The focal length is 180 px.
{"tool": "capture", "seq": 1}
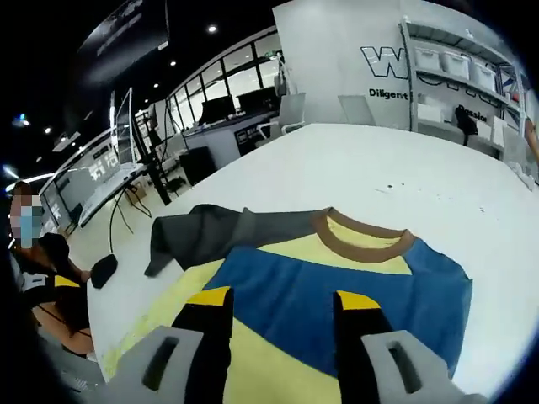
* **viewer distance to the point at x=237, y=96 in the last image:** 126.0 inches
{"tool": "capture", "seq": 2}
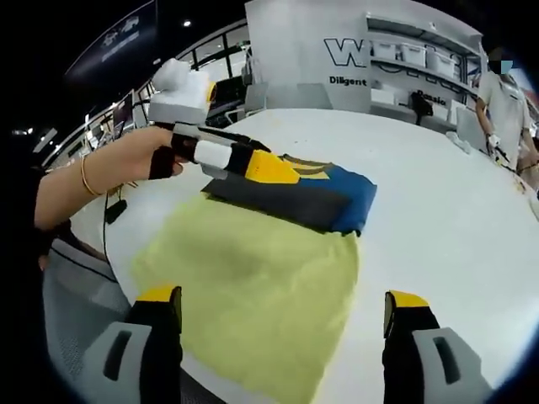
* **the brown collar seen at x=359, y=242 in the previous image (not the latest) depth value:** 8.1 inches
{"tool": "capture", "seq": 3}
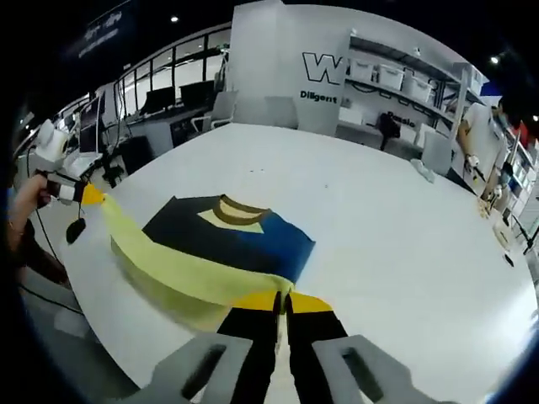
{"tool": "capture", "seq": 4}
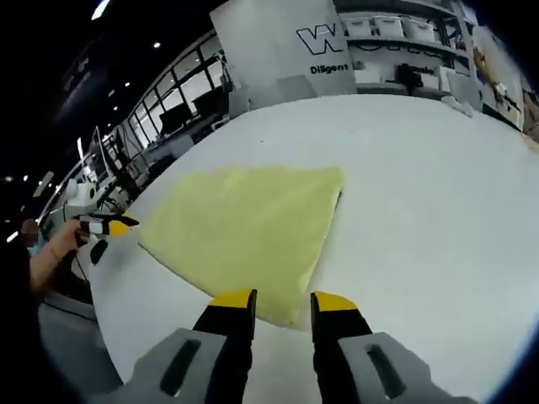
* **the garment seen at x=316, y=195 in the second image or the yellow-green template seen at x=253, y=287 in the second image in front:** the yellow-green template
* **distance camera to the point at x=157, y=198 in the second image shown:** 16.1 inches
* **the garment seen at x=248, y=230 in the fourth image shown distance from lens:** 8.3 inches
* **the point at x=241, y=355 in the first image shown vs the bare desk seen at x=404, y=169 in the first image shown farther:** the bare desk seen at x=404, y=169 in the first image shown
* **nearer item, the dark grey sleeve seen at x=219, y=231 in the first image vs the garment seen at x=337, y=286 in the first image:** the garment
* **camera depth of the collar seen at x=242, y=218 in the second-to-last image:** 14.3 inches
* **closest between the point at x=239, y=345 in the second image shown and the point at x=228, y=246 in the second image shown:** the point at x=239, y=345 in the second image shown
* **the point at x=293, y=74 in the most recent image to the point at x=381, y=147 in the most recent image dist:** 95.8 inches
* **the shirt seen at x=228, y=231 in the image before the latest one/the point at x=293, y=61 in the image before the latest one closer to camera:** the shirt seen at x=228, y=231 in the image before the latest one
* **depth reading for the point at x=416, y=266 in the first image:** 6.0 inches
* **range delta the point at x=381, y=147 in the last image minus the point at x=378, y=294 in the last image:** 6.0 inches
